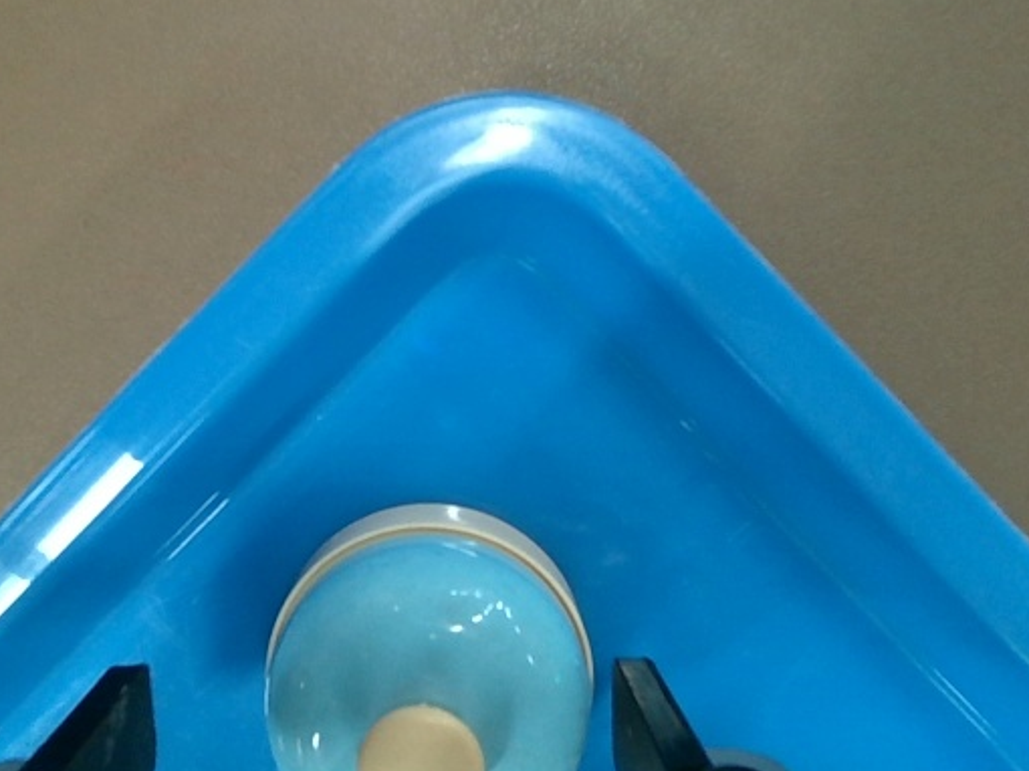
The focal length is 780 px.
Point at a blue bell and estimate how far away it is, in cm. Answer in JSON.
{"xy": [426, 697], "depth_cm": 12.4}
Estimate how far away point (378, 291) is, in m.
0.137
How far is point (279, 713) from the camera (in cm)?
13.3
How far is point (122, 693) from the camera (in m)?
0.135
